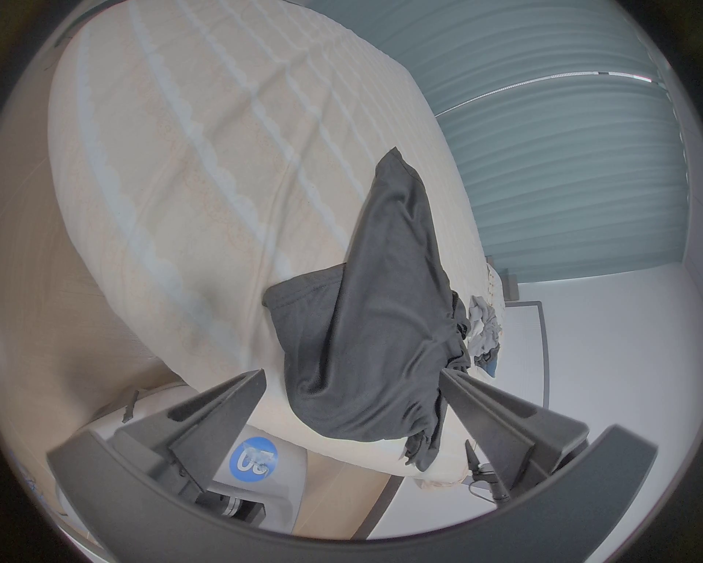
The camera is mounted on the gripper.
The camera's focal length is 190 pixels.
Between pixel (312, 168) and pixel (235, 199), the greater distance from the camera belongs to pixel (312, 168).
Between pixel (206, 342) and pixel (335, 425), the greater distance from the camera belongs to pixel (335, 425).
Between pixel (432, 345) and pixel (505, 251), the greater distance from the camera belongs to pixel (505, 251).
